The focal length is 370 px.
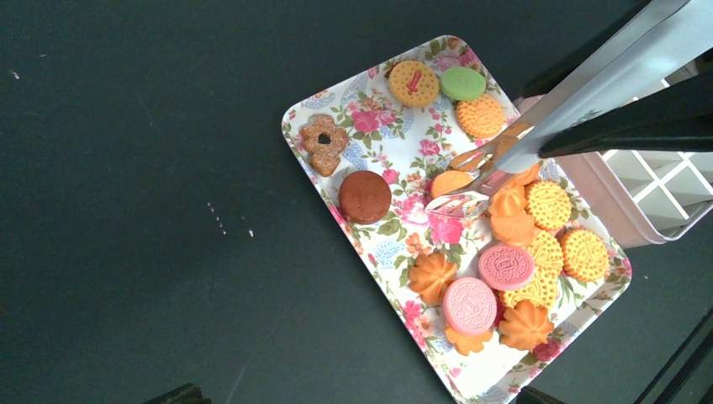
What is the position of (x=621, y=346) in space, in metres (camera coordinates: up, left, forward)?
(-0.128, -0.238, 0.329)

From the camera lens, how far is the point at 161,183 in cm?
29.0

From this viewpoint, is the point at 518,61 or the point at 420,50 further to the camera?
the point at 518,61

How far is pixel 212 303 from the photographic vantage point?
27.4cm

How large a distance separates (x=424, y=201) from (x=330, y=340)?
14.1cm

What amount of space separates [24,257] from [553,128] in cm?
34.9

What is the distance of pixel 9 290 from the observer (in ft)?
0.828

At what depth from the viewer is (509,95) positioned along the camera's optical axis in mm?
379

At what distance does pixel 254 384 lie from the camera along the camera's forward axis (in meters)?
0.265

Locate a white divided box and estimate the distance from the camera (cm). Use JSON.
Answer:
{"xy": [664, 186], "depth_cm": 35.5}

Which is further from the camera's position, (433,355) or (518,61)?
(518,61)

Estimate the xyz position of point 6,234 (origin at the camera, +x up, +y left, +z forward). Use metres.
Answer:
(-0.021, 0.254, 0.261)

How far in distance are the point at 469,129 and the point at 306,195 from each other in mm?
165

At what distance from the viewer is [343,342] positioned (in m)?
0.285

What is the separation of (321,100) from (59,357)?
272 millimetres

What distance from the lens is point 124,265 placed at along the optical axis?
10.61 inches

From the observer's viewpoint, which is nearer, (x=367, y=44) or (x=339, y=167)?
(x=339, y=167)

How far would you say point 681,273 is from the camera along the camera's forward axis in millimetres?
362
